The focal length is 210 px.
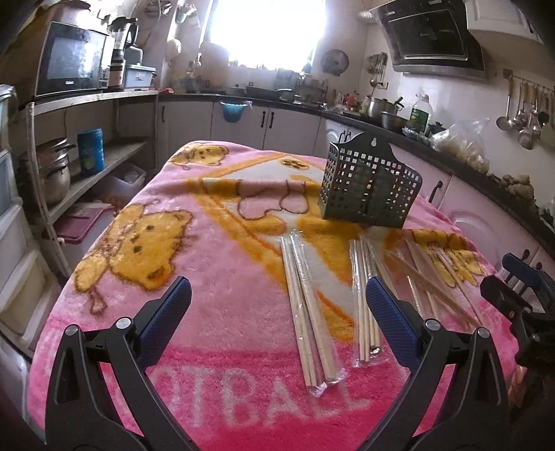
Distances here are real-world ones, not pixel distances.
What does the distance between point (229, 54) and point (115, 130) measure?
4.106 feet

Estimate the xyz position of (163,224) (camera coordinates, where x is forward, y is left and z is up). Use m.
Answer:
(0.274, 0.162, -0.005)

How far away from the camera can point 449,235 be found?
37.3 cm

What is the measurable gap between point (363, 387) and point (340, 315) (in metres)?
0.083

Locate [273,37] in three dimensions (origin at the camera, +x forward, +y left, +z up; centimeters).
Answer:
(155.0, 4.2, 183.4)

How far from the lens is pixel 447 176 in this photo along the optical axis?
1.764ft

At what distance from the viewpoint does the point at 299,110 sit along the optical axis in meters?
1.462

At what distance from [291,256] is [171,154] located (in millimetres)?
1559

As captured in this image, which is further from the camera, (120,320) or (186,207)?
(186,207)

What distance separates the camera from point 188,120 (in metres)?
1.344

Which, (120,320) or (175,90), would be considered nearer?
(120,320)

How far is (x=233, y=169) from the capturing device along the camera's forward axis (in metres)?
0.501

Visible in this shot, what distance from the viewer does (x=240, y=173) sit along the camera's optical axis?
1.584ft

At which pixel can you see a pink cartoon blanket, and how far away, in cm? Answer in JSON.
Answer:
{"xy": [215, 278], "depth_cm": 21.7}

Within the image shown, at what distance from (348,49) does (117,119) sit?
7.440ft

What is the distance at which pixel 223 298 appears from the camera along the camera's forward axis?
0.643 ft

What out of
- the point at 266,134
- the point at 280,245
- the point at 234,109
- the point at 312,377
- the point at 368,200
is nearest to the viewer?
the point at 312,377

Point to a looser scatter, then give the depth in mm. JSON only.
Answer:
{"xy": [426, 280], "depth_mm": 257}

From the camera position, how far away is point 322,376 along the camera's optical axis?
139 mm
